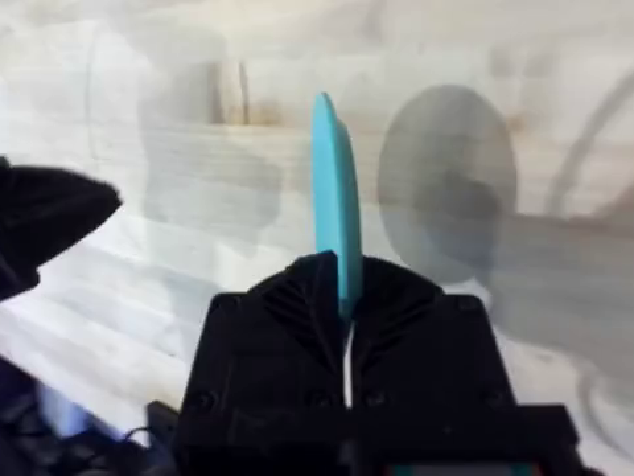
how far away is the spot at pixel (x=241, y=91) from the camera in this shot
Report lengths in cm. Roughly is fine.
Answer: roughly 37 cm
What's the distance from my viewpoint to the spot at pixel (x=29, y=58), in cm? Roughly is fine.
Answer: roughly 55 cm
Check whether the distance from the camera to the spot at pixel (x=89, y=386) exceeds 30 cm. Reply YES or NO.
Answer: YES
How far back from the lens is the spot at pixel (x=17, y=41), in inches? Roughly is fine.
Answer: roughly 22 in
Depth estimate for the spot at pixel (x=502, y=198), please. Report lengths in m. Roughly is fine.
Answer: roughly 0.26 m
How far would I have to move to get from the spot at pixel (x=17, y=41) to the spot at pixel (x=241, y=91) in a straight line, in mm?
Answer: roughly 354 mm
